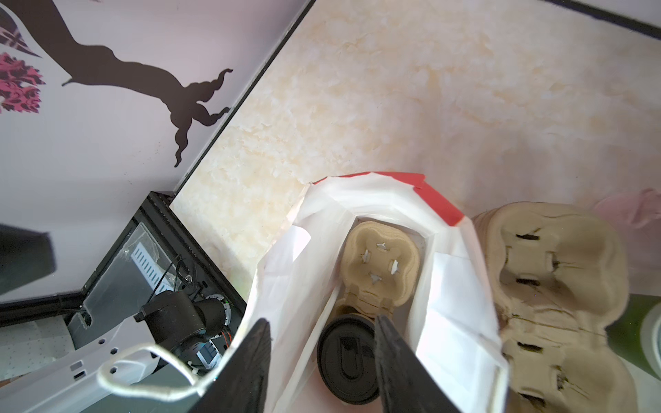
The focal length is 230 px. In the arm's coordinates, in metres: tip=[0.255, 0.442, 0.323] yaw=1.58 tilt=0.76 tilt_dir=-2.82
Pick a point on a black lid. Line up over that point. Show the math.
Black lid: pixel (345, 346)
Where the gripper would land: (373, 281)
Error right in the image ≈ -0.031 m
Error up in the image ≈ -0.066 m
Image right, in the arm's axes = (cos(yaw), sin(yaw)) = (cos(1.58), sin(1.58)) = (-0.009, 1.000)
Image up, in the arm's axes = (-sin(yaw), cos(yaw)) = (-1.000, -0.009)
Move = error right * image right + error up * image up = -0.031 * (-0.009, 1.000) + (-0.066) * (-1.000, -0.009) = (0.066, -0.030) m
Target = tip + move = (0.255, 0.442) + (0.066, -0.030) = (0.321, 0.412) m
Distance to move = sqrt(0.066^2 + (-0.030)^2) = 0.072 m
Already lined up (within 0.02 m)? 0.072 >= 0.02, so no
